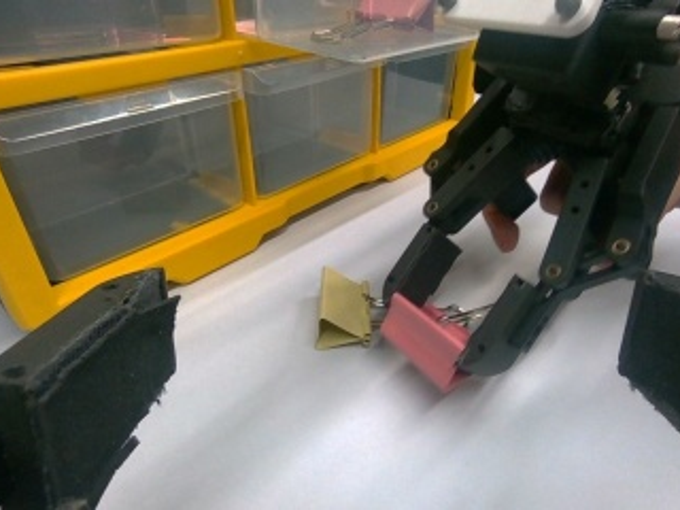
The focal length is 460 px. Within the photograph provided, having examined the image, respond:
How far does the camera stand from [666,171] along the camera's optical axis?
15.0 cm

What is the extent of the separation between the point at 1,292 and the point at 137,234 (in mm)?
65

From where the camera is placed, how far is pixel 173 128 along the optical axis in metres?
0.237

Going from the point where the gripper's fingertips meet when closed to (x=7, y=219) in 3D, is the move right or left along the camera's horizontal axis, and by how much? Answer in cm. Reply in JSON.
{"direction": "left", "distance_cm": 14.6}

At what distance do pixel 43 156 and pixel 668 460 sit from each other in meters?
0.282

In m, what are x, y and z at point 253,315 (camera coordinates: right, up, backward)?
(-0.045, -0.032, -0.245)

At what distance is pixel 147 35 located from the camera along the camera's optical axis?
0.697 feet

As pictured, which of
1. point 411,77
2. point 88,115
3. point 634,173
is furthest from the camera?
point 411,77

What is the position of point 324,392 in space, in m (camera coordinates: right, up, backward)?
(-0.007, -0.060, -0.203)

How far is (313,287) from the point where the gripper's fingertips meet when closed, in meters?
0.154

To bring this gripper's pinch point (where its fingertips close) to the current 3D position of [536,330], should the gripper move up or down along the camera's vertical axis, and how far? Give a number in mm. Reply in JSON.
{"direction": "down", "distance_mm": 21}

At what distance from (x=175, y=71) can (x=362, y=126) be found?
6.26 inches

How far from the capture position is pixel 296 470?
0.568 feet

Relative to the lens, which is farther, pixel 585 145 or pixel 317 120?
pixel 317 120

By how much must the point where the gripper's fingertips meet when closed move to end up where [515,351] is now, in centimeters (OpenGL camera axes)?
(5.2, -2.9, -5.6)

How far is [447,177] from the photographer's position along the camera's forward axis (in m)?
0.208

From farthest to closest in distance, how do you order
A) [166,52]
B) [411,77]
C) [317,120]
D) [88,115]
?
[411,77]
[317,120]
[166,52]
[88,115]

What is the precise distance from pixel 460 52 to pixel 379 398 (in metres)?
0.328

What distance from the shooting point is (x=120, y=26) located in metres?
0.203

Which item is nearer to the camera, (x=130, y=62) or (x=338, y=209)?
(x=130, y=62)

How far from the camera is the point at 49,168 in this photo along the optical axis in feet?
0.664

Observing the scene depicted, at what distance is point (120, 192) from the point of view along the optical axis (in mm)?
230

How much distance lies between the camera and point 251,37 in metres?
0.243

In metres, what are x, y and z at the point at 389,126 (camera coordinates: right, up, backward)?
(0.041, 0.104, -0.373)

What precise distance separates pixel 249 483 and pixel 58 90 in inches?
6.75

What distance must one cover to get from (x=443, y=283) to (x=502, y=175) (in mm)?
88
